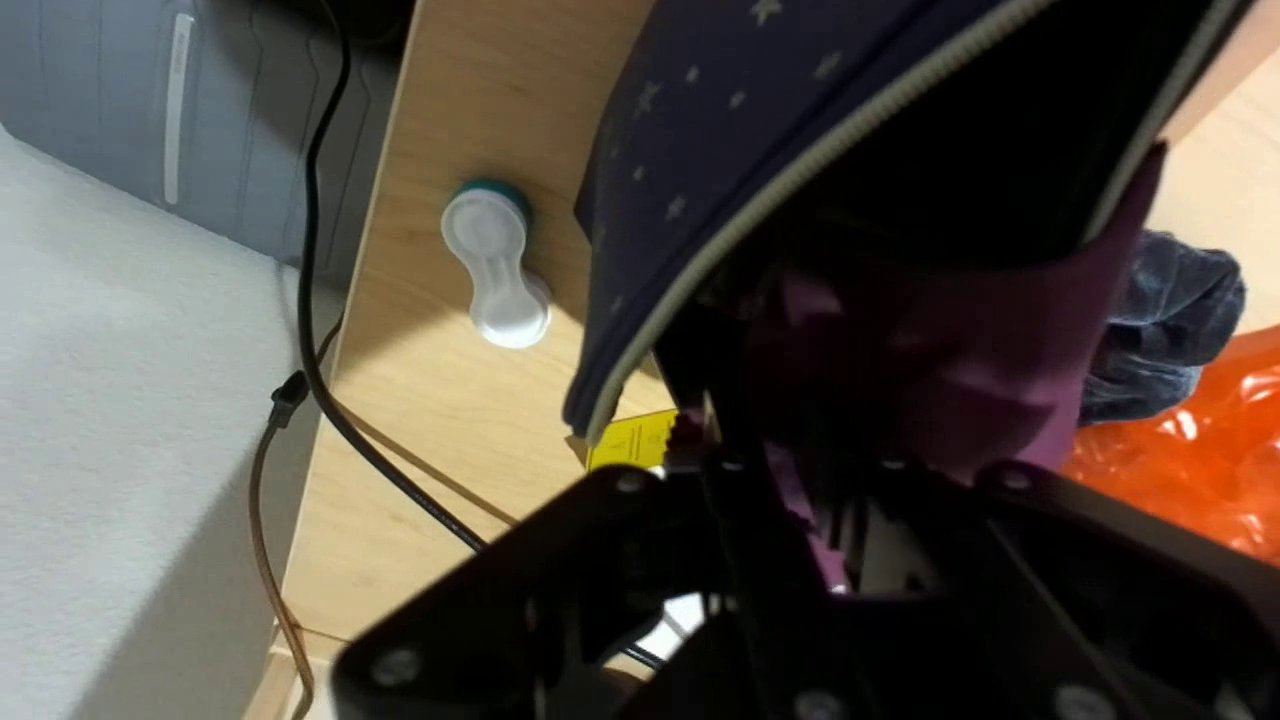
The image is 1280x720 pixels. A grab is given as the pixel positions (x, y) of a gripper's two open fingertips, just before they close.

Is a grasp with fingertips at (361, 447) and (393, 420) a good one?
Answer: Yes

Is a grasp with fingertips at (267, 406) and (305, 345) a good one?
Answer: No

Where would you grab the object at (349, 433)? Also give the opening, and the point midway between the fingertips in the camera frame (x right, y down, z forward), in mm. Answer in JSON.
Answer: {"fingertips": [[353, 461], [465, 442]], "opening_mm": 61, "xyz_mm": [-110, 42, 341]}

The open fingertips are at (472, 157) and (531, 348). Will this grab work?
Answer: Yes

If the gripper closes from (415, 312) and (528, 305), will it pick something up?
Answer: No

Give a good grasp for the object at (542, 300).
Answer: [[443, 264], [564, 259]]

